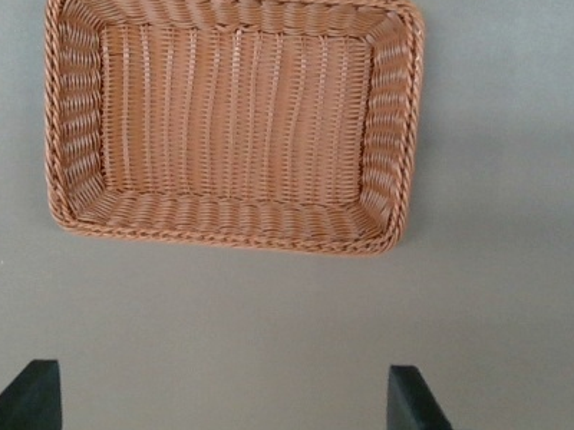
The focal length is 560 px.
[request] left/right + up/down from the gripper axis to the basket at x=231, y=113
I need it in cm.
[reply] left: 2.0 centimeters and up: 9.9 centimeters
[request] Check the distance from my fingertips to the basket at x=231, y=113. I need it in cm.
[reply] 43.2 centimeters
